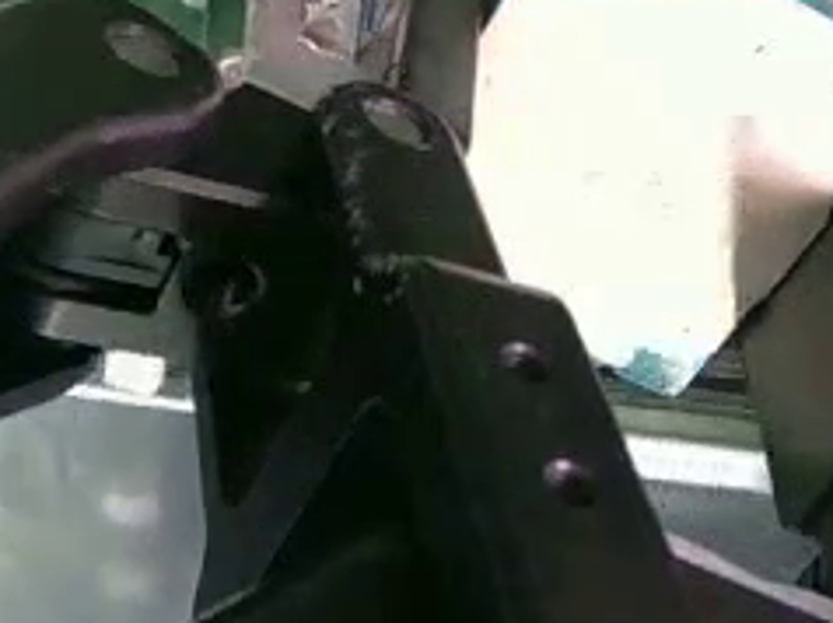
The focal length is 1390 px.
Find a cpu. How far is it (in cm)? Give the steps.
Pixel: (659, 103)
Opposite edges: (476, 46), (811, 236)
Size in the image = sqrt((811 - 476)^2 + (236 - 46)^2) = 385 px
True size ≈ 4.2 cm
Distance = focal length * true size / size in the image = 1390 * 4.2 / 385 = 15.2 cm
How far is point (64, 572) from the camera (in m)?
0.22
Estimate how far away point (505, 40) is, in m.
0.14
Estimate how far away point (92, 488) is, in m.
0.23
